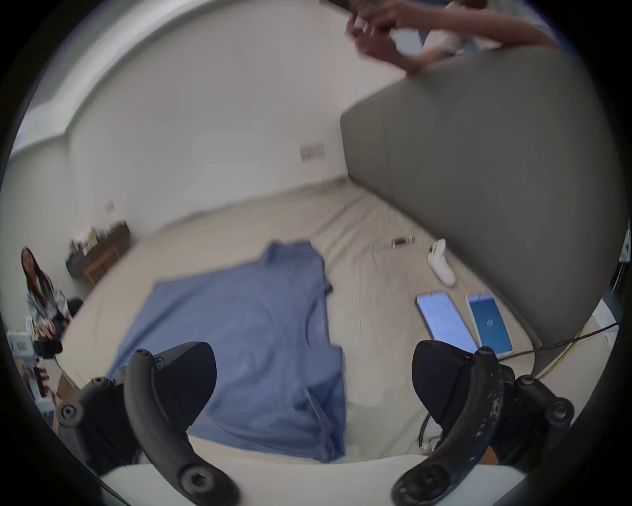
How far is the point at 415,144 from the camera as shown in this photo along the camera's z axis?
16.95 inches

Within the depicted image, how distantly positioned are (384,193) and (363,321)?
2.043ft

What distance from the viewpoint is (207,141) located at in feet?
3.591

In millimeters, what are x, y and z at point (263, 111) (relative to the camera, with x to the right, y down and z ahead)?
(-374, -1018, 1051)

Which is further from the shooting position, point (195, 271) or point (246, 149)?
point (246, 149)

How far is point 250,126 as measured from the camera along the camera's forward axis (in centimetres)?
109.7

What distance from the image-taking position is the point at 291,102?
1041 mm

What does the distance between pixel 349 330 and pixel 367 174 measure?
82.8 cm

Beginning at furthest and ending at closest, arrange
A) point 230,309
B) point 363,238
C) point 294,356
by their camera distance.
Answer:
1. point 363,238
2. point 230,309
3. point 294,356

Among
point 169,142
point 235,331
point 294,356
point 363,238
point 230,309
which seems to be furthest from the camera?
point 169,142

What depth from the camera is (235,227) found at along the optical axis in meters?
0.882

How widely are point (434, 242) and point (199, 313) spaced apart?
27.21 inches

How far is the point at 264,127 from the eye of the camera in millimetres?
1118

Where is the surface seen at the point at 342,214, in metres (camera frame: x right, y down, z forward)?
(0.112, -0.162, 0.762)

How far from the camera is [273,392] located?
240 mm

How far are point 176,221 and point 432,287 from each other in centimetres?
186.2

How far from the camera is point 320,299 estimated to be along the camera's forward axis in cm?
39.1

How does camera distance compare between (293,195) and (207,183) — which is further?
(207,183)

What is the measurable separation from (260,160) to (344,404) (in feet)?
4.755

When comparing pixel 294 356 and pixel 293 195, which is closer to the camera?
pixel 294 356

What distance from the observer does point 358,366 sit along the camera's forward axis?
26.1cm

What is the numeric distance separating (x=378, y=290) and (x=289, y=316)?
199 mm

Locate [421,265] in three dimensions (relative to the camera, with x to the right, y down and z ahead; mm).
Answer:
(268, 31, 424)
